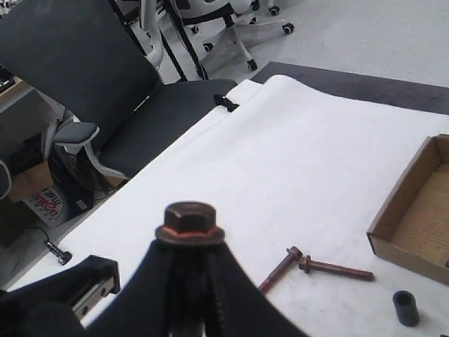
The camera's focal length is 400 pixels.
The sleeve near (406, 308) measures two centimetres across.
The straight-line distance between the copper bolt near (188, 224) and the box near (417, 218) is forty-one centimetres.
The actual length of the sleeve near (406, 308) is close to four centimetres.
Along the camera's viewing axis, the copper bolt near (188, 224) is eleven centimetres out.
